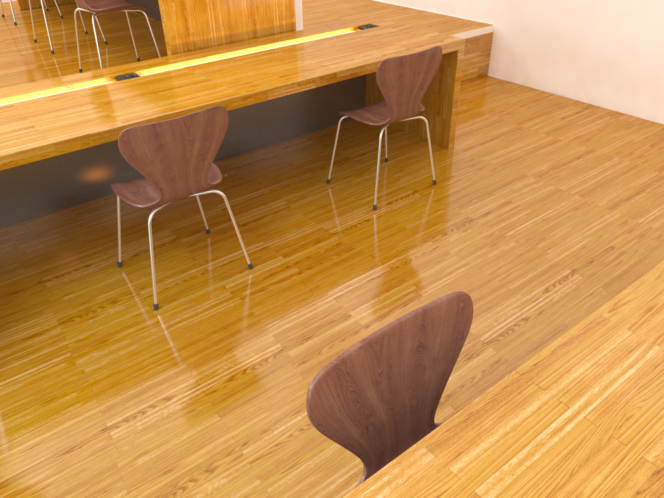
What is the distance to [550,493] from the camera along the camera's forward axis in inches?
32.2

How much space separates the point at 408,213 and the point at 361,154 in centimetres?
71

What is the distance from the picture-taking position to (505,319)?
2052mm

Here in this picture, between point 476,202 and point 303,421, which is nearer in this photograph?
point 303,421

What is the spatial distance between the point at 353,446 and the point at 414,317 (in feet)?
0.82

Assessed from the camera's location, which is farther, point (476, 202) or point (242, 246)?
point (476, 202)

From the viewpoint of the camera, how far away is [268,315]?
2.09 m

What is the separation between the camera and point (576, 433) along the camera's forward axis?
902 mm

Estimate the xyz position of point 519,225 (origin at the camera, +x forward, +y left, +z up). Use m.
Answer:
(2.58, -0.84, 0.10)

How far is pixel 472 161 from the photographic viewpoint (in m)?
3.16

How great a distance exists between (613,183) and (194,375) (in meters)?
2.27

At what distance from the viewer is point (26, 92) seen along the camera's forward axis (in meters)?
2.39

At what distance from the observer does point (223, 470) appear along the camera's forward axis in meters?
1.55

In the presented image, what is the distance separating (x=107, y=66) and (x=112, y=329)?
2118 mm

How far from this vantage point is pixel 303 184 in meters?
2.97

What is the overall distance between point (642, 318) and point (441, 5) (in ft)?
13.2

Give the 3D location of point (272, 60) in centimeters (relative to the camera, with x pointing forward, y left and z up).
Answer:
(272, 28, 89)

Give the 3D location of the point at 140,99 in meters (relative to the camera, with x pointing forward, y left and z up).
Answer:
(2.28, 0.76, 0.59)

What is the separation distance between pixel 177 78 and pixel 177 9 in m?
0.50

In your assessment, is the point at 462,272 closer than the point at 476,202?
Yes

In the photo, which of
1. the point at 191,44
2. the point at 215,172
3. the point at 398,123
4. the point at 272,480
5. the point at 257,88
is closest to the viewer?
the point at 272,480

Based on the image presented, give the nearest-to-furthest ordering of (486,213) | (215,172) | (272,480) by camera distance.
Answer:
(272,480)
(215,172)
(486,213)

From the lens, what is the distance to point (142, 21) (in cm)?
457
